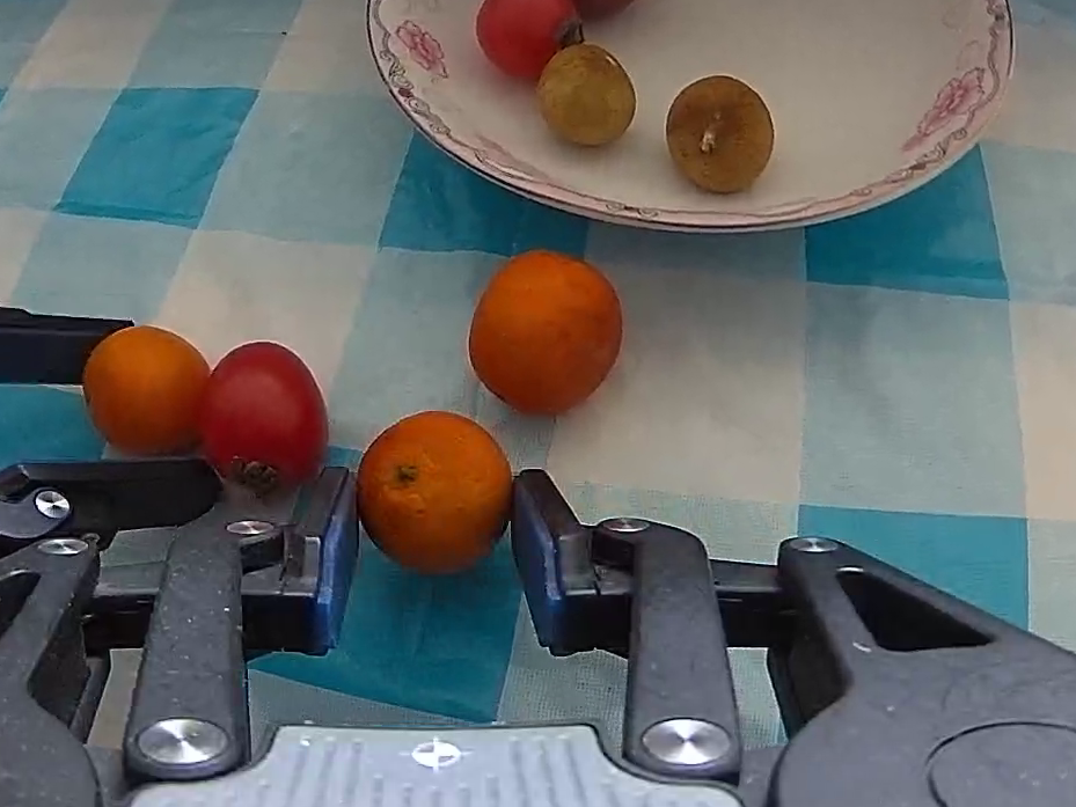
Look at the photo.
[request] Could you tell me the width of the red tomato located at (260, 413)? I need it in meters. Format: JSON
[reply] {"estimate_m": 0.029}
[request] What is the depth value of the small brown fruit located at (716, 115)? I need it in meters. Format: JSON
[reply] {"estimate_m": 0.195}
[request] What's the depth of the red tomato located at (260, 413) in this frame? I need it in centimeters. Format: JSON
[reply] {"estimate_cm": 17.9}
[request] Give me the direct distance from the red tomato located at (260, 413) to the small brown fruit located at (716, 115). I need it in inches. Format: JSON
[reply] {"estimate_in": 4.9}
